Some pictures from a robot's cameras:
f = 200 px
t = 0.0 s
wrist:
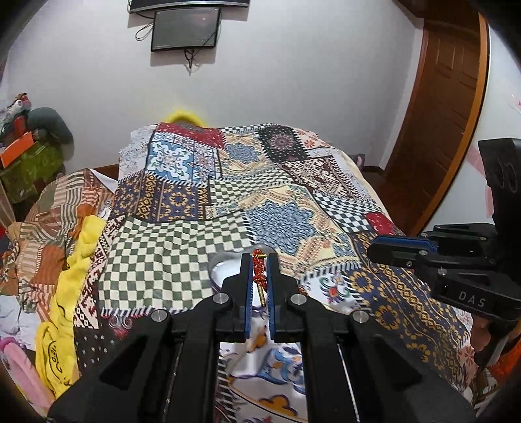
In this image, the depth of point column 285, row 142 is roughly 0.718 m.
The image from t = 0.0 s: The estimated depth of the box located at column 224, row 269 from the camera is 0.271 m.
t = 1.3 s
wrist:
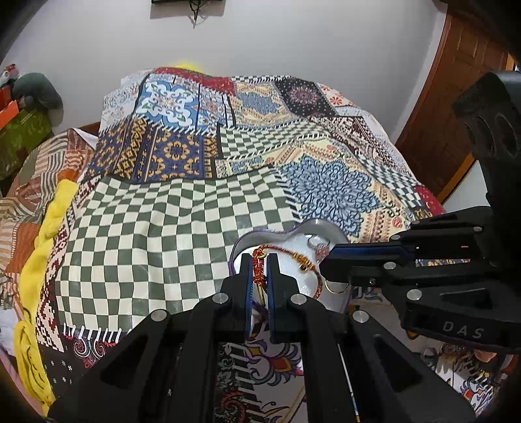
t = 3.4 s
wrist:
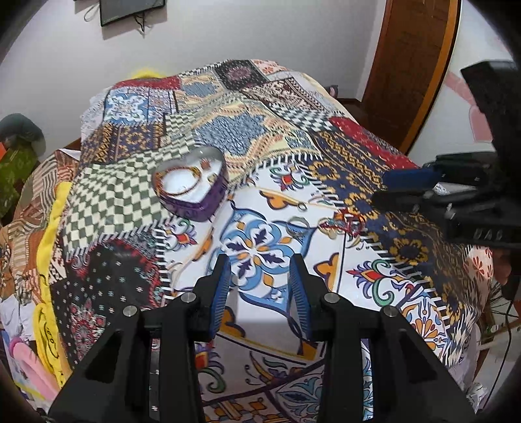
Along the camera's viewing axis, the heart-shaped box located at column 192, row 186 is 0.230 m out.
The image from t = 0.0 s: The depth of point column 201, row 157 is 0.543 m.
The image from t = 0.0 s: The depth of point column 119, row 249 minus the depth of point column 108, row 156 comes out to -0.858 m.
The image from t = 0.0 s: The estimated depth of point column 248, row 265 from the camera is 0.108 m.
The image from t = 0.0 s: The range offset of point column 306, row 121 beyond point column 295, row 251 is 1.134 m.
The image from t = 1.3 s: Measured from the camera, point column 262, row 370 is 0.115 m away.
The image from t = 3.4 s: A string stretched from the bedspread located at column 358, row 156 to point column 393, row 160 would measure 0.075 m.
